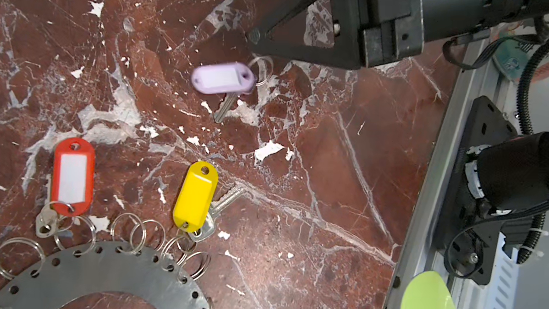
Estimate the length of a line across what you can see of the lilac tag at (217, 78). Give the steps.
True span ≈ 5.2 cm
Edge pixels: (191, 78), (255, 78)
Span in pixels = 255 - 191 = 64 px
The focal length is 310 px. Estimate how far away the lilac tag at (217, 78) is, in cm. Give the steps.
Distance from the camera = focal length * true span / span in pixels = 310 * 5.2 / 64 = 25.2 cm
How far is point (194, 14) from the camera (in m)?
0.249
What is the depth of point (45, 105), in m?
0.194
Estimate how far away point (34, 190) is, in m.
0.182
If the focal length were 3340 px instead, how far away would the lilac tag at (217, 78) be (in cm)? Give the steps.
Distance from the camera = focal length * true span / span in pixels = 3340 * 5.2 / 64 = 271.4 cm
